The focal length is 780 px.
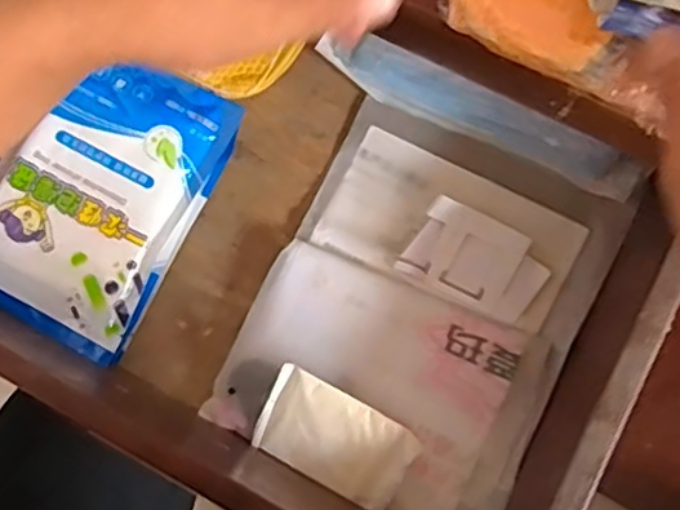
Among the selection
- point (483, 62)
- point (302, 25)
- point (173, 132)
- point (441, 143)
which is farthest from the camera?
point (441, 143)

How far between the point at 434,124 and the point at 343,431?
20.2 cm

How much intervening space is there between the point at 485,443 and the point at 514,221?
133mm

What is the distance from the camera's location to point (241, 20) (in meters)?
0.25

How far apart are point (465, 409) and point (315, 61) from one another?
23.6cm

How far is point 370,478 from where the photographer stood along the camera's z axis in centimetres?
45.3

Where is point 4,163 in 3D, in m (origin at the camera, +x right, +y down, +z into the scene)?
(-0.209, -0.057, 0.459)

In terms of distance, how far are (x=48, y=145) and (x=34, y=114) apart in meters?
0.20

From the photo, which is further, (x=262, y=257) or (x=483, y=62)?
(x=262, y=257)

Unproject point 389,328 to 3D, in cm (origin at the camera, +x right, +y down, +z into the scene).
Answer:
(2.8, 4.3, 47.5)

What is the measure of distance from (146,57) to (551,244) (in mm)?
306

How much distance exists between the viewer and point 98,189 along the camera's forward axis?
0.46m

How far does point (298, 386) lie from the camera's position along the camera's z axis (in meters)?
0.45

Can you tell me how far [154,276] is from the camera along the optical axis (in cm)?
47.3

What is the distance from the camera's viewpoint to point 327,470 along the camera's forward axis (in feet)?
1.52

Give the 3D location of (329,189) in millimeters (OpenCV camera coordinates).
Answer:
(-7, -43, 501)

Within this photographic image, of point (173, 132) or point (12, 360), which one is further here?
point (173, 132)

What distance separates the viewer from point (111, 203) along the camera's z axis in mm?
463

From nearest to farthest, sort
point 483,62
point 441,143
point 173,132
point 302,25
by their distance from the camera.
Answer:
1. point 302,25
2. point 483,62
3. point 173,132
4. point 441,143

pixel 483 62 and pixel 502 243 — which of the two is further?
pixel 502 243

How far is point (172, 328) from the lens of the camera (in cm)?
48.7

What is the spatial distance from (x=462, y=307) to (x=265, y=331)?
120mm

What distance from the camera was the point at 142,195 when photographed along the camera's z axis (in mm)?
466
